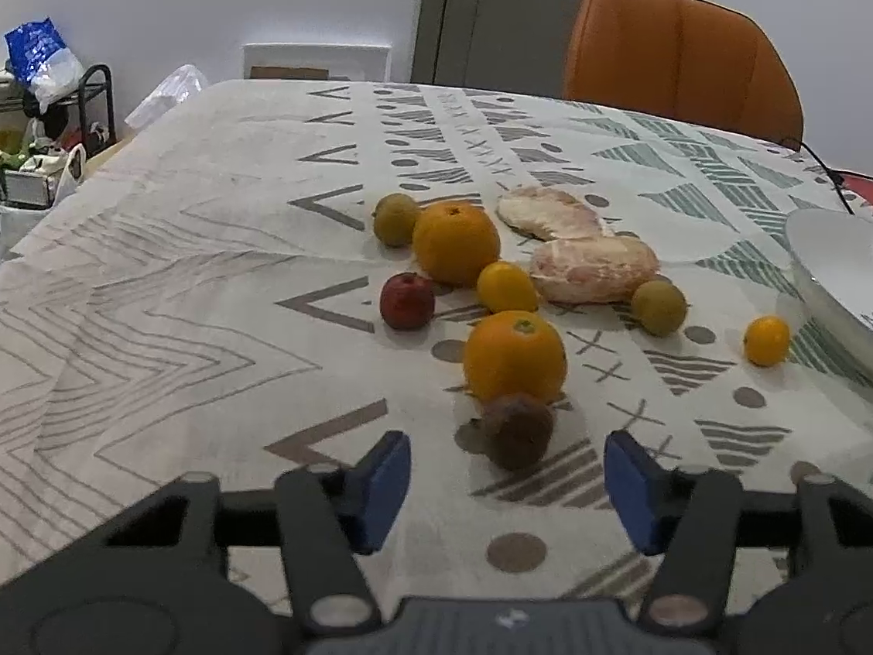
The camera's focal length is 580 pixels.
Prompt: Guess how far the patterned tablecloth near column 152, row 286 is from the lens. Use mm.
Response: Roughly 225 mm from the viewpoint.

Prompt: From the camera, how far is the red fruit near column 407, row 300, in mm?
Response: It's roughly 233 mm from the lens.

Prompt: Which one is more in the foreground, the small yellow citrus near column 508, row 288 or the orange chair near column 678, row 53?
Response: The small yellow citrus is the nearer one.

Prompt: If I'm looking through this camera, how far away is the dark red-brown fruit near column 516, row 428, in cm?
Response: It's roughly 18.1 cm from the lens.

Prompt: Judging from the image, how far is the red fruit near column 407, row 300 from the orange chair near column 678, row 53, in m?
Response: That's roughly 0.820 m.

